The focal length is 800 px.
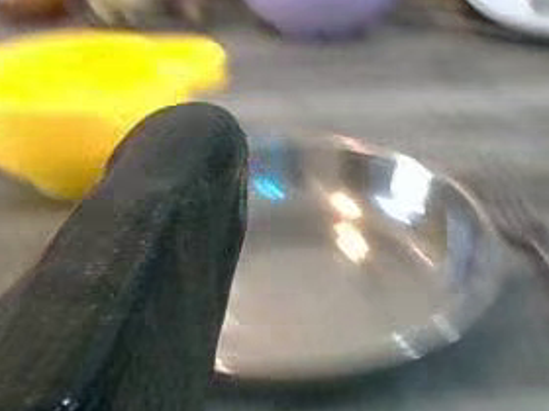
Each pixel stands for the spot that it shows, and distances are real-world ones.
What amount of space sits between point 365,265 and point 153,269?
270 mm

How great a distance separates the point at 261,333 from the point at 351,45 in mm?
336

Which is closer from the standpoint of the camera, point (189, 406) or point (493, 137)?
point (189, 406)

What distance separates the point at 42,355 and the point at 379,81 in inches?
19.16

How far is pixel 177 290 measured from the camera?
0.251ft

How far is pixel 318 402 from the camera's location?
282mm

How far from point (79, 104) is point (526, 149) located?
0.239m

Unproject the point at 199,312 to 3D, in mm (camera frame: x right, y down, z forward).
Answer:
(-7, 11, 86)

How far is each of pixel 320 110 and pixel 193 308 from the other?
1.363 ft

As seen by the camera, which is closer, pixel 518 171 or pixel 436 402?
pixel 436 402

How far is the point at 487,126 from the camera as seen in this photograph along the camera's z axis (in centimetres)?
46.7

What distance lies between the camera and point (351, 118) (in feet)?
1.568

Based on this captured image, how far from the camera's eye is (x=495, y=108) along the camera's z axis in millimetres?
488

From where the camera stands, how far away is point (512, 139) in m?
0.450

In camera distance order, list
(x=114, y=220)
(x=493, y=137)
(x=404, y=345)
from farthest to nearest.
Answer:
(x=493, y=137), (x=404, y=345), (x=114, y=220)

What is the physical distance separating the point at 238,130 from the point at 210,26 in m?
0.544

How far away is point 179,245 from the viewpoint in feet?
0.251

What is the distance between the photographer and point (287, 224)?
0.357 m

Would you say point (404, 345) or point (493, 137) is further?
point (493, 137)

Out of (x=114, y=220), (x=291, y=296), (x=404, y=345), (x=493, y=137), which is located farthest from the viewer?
(x=493, y=137)

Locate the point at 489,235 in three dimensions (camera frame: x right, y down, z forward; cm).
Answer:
(8.5, 1.2, 31.1)

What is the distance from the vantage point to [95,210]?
0.077 meters

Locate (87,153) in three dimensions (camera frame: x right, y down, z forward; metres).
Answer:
(-0.082, -0.024, 0.369)
